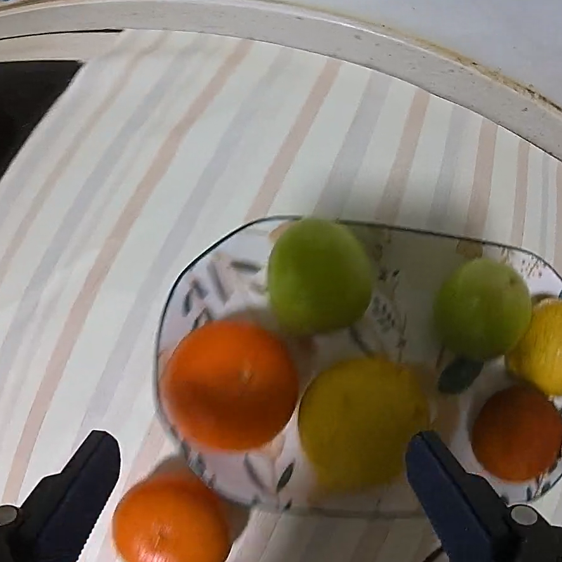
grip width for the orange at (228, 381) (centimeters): 6
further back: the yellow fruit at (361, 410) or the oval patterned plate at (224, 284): oval patterned plate
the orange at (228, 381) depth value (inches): 6
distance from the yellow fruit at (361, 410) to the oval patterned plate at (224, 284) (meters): 0.10
